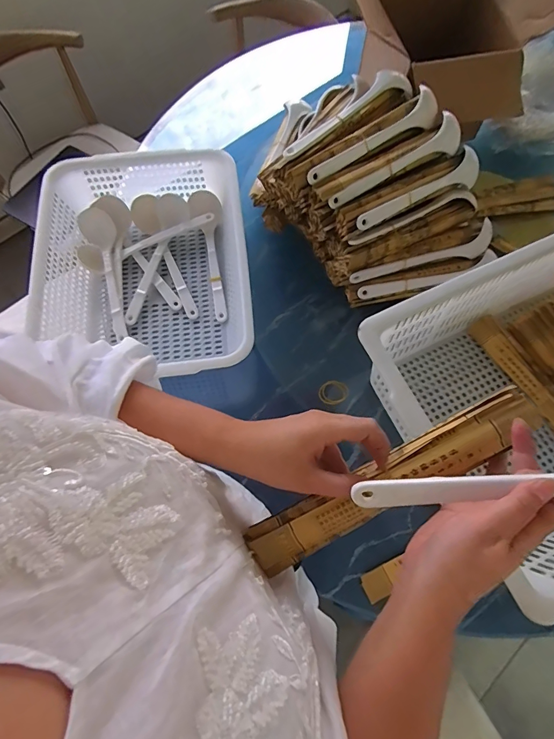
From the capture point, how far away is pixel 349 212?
1.944ft

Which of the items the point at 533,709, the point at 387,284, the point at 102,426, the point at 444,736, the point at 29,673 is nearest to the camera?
the point at 29,673

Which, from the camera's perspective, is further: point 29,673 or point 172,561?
point 172,561

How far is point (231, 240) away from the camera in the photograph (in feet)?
2.48

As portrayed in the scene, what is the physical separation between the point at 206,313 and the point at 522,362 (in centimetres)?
55.9

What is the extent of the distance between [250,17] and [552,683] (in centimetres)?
229.4

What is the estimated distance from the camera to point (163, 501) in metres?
0.26

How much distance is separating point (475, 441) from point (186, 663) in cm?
26.1

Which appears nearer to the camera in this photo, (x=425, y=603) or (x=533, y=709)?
(x=425, y=603)

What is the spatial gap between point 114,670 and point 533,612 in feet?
1.45

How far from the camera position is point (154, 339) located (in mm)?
740

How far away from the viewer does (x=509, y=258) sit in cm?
57.0

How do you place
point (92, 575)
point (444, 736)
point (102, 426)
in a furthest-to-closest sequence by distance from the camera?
point (444, 736) > point (102, 426) > point (92, 575)

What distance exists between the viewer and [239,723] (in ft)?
0.65

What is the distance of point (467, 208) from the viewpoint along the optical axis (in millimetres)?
682

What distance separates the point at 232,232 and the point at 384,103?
33.4 cm

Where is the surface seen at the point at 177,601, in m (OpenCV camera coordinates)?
(-0.056, 0.130, 0.221)

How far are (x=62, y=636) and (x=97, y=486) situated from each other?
0.251ft

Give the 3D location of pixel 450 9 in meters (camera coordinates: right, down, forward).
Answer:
(0.360, -0.745, 0.815)

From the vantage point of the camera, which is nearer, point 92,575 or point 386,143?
point 92,575

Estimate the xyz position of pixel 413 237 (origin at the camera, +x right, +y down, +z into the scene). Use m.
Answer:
(0.224, -0.218, 0.647)

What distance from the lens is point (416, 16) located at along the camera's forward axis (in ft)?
2.70

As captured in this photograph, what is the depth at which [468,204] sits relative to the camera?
0.68 meters
